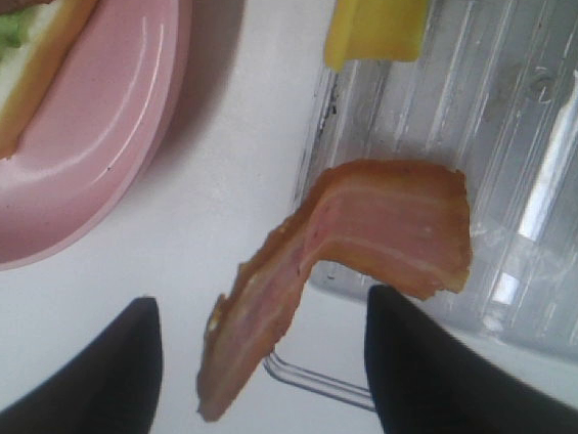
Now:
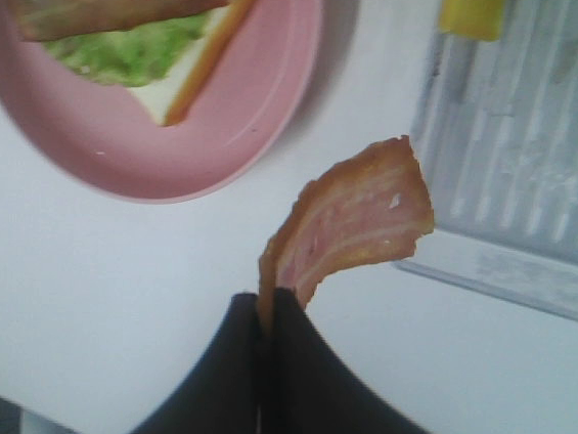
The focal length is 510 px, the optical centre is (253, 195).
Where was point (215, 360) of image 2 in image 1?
on the gripper
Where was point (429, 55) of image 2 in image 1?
[332, 77]
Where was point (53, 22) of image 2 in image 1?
out of view
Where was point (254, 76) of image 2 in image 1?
[108, 96]
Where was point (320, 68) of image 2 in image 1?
[196, 87]
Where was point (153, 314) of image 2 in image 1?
[3, 392]
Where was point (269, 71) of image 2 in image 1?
[128, 90]
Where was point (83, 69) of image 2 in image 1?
out of view
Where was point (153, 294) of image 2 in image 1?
[1, 368]
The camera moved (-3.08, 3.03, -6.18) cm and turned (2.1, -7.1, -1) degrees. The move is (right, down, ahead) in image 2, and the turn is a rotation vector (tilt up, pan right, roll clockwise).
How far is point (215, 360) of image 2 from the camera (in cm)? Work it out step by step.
Same point in image 1: it moves with the camera, so can't triangulate
Depth by eye ≈ 8.7 cm
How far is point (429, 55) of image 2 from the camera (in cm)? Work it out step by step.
Same point in image 1: (332, 77)
Lens distortion: small
Without the rotation = (332, 77) rotated by (-2.1, 7.1, 1) degrees = (399, 96)
Disparity in y = 96 - 55 = 41 px
Pixels from centre = 96 - 195 = -99 px
Depth = (focal length * move down - pixels from centre * move ahead) / disparity = (510 * 3.03 - (-99) * (-6.18)) / 41 = (1545.3 - 611.82) / 41 = 933.48 / 41 = 22.8 cm
